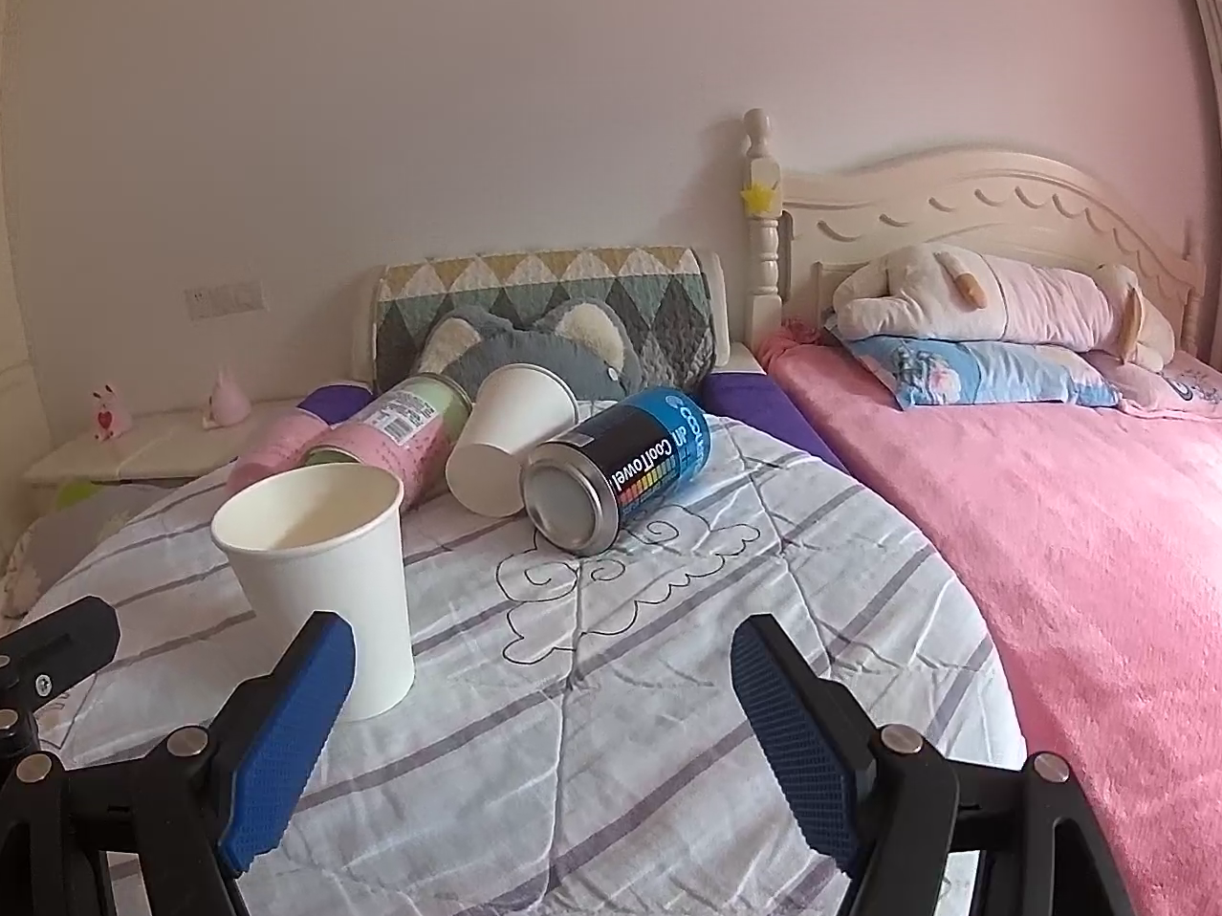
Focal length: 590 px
### Could you tell me the width of the blue can?
A: 3.9 centimeters B: 6.0 centimeters C: 9.1 centimeters D: 13.8 centimeters
B: 6.0 centimeters

